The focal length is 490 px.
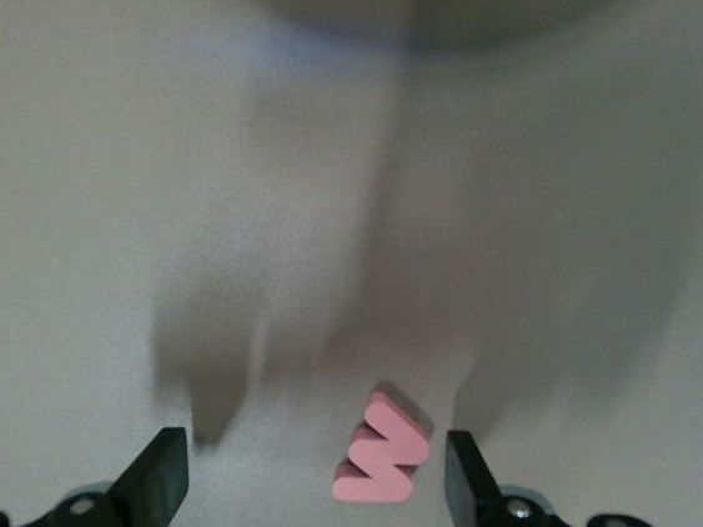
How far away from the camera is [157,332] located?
15.7cm

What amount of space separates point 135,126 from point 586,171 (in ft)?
0.451

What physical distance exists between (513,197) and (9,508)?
7.94 inches

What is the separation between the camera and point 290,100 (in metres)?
0.145

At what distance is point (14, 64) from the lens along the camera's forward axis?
145 millimetres

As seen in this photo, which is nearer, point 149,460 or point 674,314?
point 149,460

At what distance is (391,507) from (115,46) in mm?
172

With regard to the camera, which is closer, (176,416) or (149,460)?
(149,460)

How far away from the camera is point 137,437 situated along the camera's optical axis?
163mm

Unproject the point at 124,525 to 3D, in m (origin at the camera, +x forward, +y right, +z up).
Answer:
(0.111, -0.053, -0.061)

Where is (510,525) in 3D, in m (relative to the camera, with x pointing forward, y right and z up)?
(0.101, 0.034, -0.055)

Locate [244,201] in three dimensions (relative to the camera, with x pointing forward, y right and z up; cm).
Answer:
(15.0, -3.3, 1.9)

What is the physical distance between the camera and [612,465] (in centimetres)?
16.0

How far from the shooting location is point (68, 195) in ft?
0.495

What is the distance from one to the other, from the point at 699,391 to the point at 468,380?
0.075 metres

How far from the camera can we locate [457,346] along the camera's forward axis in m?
0.155

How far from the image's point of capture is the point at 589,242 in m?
0.149

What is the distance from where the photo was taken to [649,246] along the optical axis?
14.8cm

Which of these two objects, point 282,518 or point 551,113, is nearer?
point 551,113

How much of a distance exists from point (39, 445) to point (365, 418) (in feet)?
0.369

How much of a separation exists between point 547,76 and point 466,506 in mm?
122
